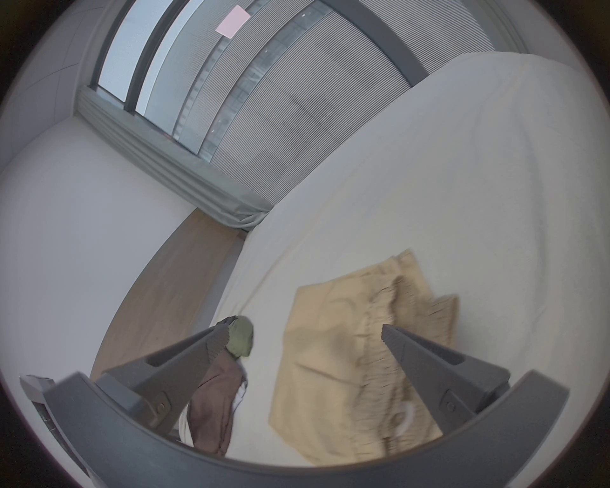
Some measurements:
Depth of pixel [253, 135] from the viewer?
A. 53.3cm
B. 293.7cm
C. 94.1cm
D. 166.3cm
C
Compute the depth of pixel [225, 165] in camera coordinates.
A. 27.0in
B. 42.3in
B
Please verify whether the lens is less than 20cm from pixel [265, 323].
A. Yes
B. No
B
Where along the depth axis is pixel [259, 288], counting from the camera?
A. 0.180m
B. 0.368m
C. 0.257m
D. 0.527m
D
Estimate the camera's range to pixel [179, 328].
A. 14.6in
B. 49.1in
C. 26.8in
C
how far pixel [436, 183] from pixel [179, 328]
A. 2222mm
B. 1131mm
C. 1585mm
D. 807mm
B
